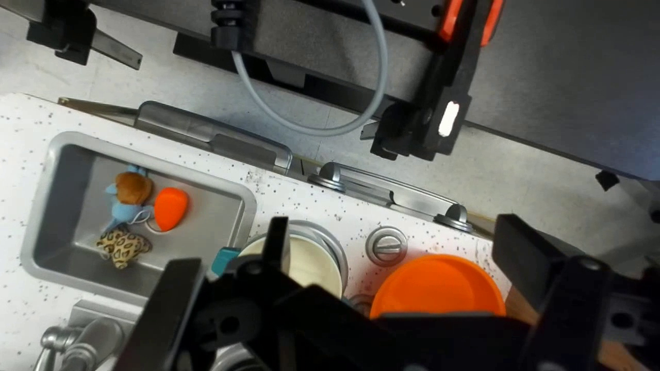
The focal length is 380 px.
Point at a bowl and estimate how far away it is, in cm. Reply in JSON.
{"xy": [438, 284], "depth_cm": 45.4}
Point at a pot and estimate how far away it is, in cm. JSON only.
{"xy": [315, 259], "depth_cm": 42.9}
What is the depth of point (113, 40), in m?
0.456
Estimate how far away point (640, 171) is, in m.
0.243
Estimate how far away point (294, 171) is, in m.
0.535
